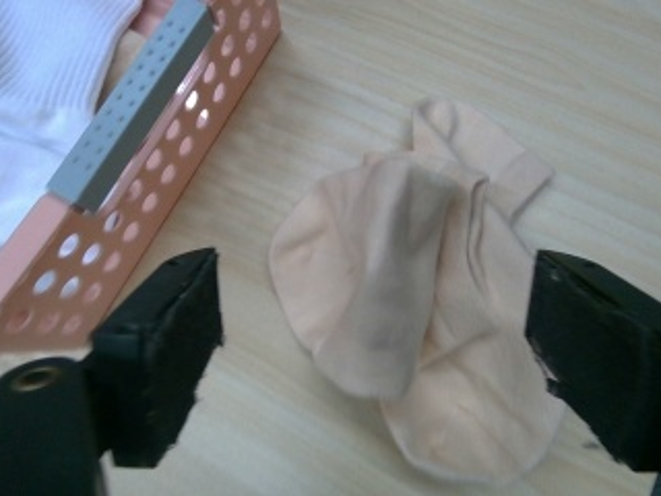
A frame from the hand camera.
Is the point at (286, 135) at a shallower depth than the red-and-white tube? I don't see any red-and-white tube in this image.
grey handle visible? yep
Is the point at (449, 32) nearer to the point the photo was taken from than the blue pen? This photo doesn't show any blue pen.
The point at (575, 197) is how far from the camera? Estimated at 8.3 in.
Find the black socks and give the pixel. I don't see the black socks anywhere in the frame.
